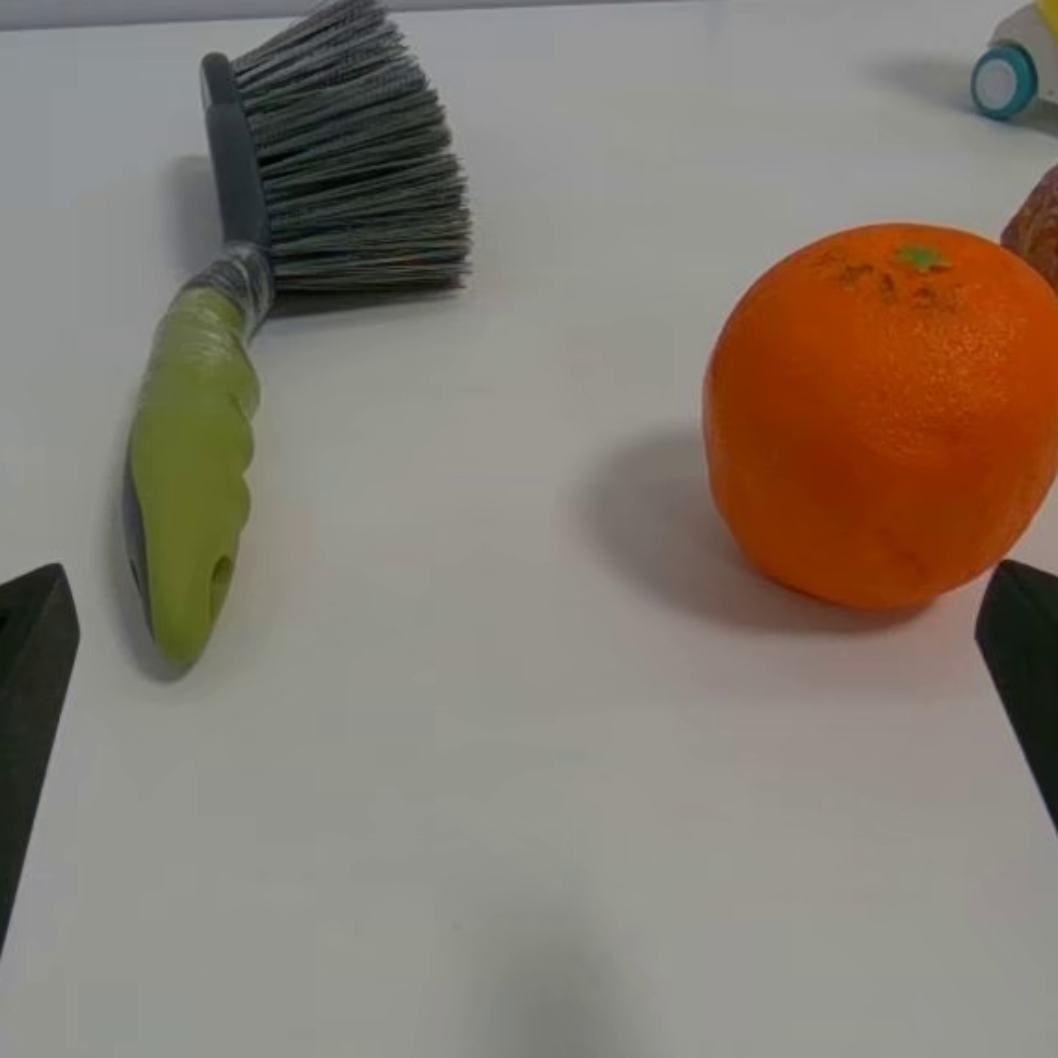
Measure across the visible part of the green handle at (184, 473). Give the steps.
Physical size: about 2.6 cm
Edge pixels: (126, 470), (243, 478)
Apparent size = sqrt((243 - 126)^2 + (478 - 470)^2) = 117 px
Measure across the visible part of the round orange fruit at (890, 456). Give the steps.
Physical size: about 7.5 cm
Edge pixels: (890, 225), (890, 608)
Apparent size = 608 - 225 = 383 px
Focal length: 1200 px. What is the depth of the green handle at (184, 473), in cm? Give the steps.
Distance = focal length * physical size / apparent size = 1200 * 2.6 / 117 = 26.7 cm
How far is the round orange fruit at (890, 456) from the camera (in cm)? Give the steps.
Distance = focal length * physical size / apparent size = 1200 * 7.5 / 383 = 23.5 cm
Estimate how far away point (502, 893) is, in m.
0.216
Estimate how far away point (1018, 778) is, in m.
0.229
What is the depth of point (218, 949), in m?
0.210
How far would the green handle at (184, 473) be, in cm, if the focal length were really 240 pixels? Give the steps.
Distance = focal length * physical size / apparent size = 240 * 2.6 / 117 = 5.3 cm
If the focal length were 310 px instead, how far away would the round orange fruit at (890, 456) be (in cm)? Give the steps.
Distance = focal length * physical size / apparent size = 310 * 7.5 / 383 = 6.1 cm
